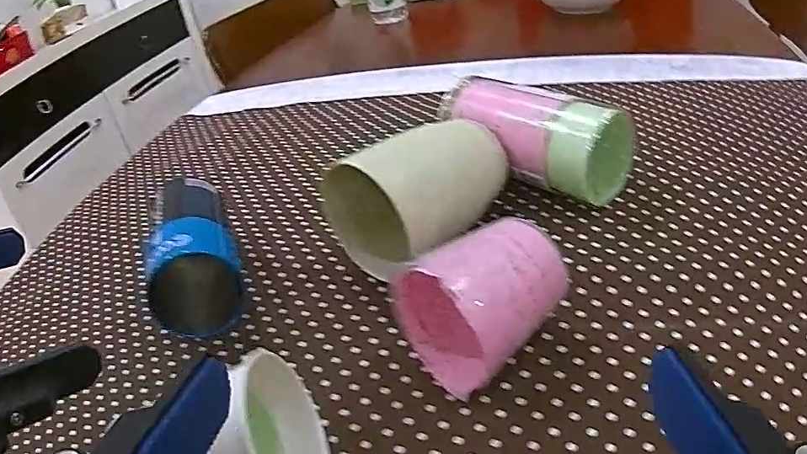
- Leave the rightmost of the two items and take the other. Which one gets taken, the blue metal cup near (194, 259) or the green cup near (413, 196)?
= the blue metal cup
- If you average the pixel positions of the blue metal cup near (194, 259) and the green cup near (413, 196), is the result to the right or left of the blue metal cup near (194, 259)?
= right
